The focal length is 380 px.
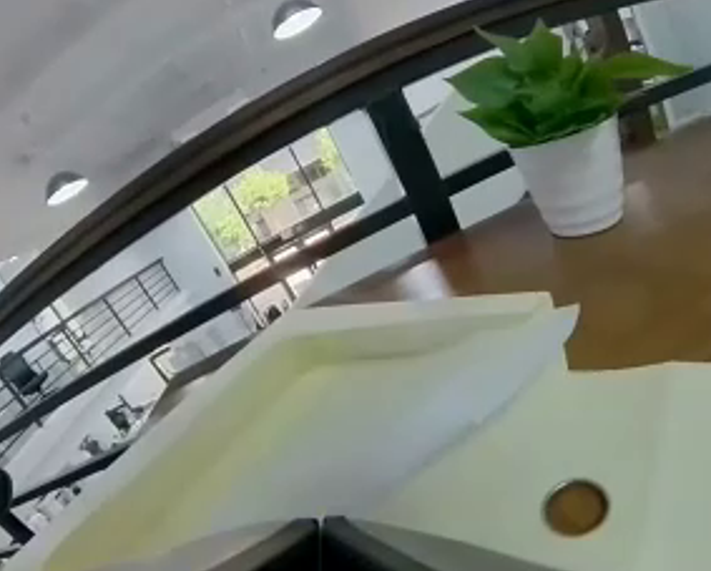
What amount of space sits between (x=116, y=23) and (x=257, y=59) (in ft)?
5.568

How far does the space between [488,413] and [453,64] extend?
513 mm

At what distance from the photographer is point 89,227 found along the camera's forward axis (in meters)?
0.517

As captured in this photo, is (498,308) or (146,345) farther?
(146,345)

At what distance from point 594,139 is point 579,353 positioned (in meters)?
0.193

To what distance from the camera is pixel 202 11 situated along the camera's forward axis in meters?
3.623

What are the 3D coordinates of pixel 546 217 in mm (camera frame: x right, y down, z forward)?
(194, -72, 373)

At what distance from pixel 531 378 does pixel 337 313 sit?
0.145m

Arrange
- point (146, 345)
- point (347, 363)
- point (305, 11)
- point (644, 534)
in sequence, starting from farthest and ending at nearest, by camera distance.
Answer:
point (305, 11)
point (146, 345)
point (347, 363)
point (644, 534)

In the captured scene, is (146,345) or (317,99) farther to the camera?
(146,345)

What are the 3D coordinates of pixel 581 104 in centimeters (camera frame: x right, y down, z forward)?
(18.7, -15.2, 28.4)

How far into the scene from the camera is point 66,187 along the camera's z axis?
3331 mm

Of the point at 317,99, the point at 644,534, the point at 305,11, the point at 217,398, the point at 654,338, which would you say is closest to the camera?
the point at 644,534

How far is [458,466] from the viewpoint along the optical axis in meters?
0.177

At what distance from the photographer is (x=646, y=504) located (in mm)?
114

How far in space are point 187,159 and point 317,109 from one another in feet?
0.650

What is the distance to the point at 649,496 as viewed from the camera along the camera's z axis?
0.116 meters

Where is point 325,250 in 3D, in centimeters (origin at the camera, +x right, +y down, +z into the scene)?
(-4.7, -5.6, 59.8)

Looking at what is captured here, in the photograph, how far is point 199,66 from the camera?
416.4 cm

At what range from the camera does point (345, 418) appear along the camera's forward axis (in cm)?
24.8

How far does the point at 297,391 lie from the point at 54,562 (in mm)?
210

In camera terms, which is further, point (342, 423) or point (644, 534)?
point (342, 423)

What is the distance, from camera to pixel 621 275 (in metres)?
0.262
